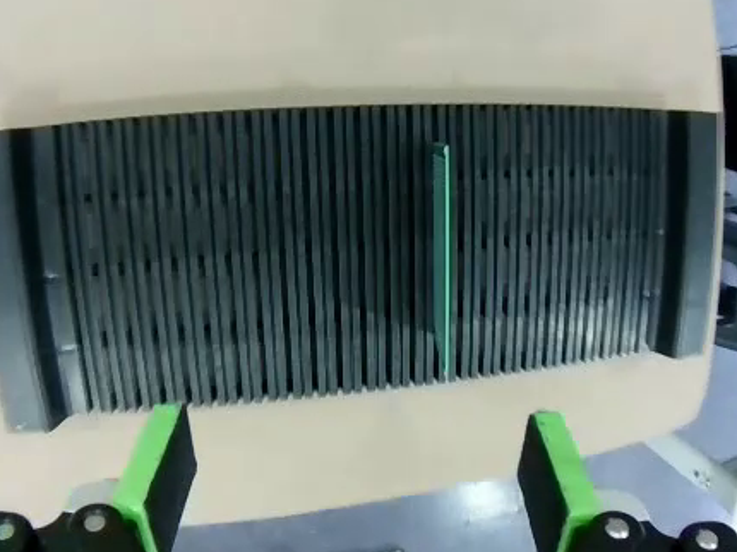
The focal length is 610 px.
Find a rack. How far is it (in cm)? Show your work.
Pixel: (228, 254)
Endpoints: (336, 107), (369, 389)
Span in pixels = √((369 - 336)² + (389 - 107)²) = 284 px
Physical span ≈ 17.6 cm
Distance from the camera = focal length × physical span / span in pixels = 610 × 17.6 / 284 = 37.8 cm
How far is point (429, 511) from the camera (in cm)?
149.9
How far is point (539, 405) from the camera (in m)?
0.434
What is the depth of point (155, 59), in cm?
34.5
